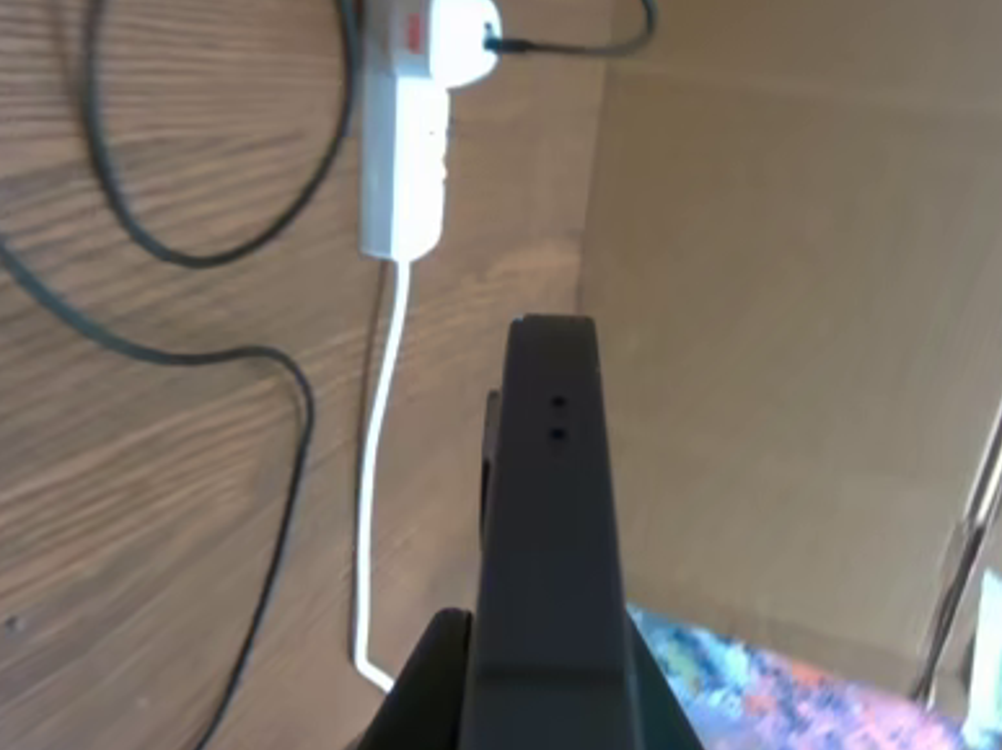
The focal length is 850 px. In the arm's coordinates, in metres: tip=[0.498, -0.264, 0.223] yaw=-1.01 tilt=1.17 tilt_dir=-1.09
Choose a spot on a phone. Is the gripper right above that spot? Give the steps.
Phone: pixel (550, 536)
Going straight down, the gripper lands: left of the picture
Gap right in the picture ~ 0.000 m
Gap up in the picture ~ 0.020 m
Picture right, in the arm's axes = (cos(yaw), sin(yaw)) = (cos(-1.01), sin(-1.01)) = (0.532, -0.847)
Picture up, in the arm's axes = (-sin(yaw), cos(yaw)) = (0.847, 0.532)
Move = gap right * picture right + gap up * picture up = 0.000 * (0.532, -0.847) + 0.020 * (0.847, 0.532) = (0.017, 0.011) m
Goal = tip + move = (0.498, -0.264) + (0.017, 0.011) = (0.515, -0.253) m
Length of the move = sqrt(0.017**2 + 0.011**2) = 0.02025 m
Lined up (within 0.02 m)? 0.02025 >= 0.02, so no
